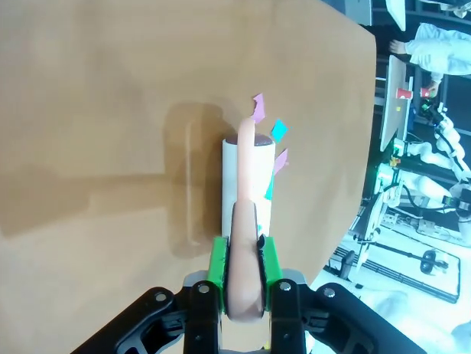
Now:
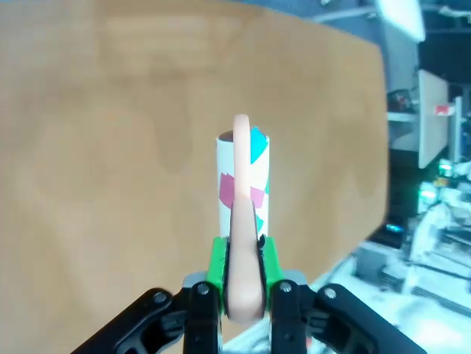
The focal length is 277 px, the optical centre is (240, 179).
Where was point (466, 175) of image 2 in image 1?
[419, 156]
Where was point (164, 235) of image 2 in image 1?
hidden
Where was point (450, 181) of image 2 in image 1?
[402, 160]
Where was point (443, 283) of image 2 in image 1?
[388, 254]
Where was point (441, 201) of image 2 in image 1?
[399, 183]
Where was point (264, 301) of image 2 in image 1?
on the gripper
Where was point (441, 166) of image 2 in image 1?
[395, 145]
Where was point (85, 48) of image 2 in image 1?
[35, 41]
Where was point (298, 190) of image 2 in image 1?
[304, 211]
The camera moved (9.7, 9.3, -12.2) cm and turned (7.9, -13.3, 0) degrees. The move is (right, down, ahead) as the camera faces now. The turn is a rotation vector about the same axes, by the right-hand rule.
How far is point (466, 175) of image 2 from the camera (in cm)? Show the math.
In image 1: (419, 156)
Lens distortion: too large to triangulate
Depth ≈ 180.4 cm
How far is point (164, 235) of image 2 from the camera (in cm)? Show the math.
In image 1: hidden, so can't triangulate
Depth ≈ 36.1 cm
